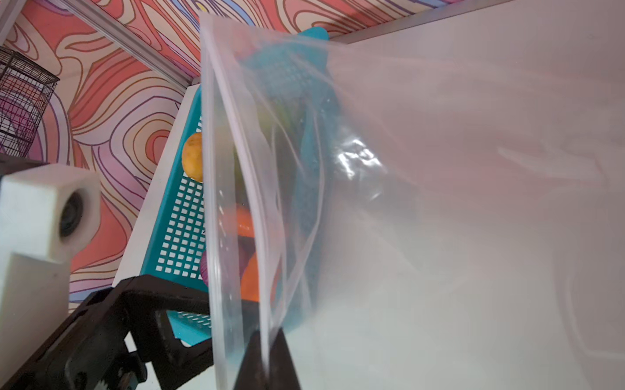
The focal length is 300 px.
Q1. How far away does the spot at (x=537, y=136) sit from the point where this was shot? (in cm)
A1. approx. 29.9 centimeters

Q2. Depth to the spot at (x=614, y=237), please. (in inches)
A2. approx. 10.0 inches

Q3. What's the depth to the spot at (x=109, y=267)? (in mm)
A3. approx. 691 millimeters

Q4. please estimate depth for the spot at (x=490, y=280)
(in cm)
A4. approx. 28.3 centimeters

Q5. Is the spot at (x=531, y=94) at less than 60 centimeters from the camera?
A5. yes

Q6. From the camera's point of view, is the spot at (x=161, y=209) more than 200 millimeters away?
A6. yes

